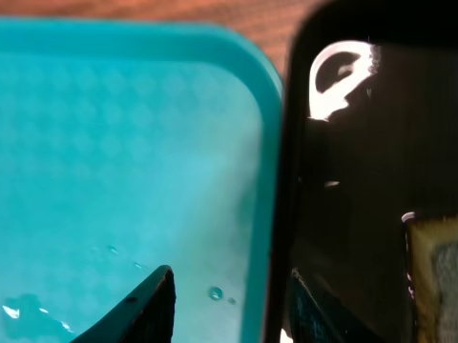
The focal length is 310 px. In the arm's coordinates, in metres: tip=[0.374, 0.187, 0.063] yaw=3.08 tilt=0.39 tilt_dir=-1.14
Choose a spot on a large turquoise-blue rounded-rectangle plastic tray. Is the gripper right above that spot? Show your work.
Large turquoise-blue rounded-rectangle plastic tray: at (104, 120)
Spot straight below the gripper: (254, 226)
Offset right in the image ≈ -0.087 m
Offset up in the image ≈ 0.055 m
Image right, in the arm's axes = (cos(yaw), sin(yaw)) = (cos(3.08), sin(3.08)) = (-0.998, 0.062)
Image up, in the arm's axes = (-sin(yaw), cos(yaw)) = (-0.062, -0.998)
Move = offset right · image right + offset up · image up = -0.087 · (-0.998, 0.062) + 0.055 · (-0.062, -0.998) = (0.083, -0.060) m
Target = tip + move = (0.374, 0.187) + (0.083, -0.060) = (0.457, 0.127) m
Distance to move = √(0.083² + (-0.060)²) = 0.102 m
Lined up (within 0.02 m)? 0.102 ≥ 0.02, so no
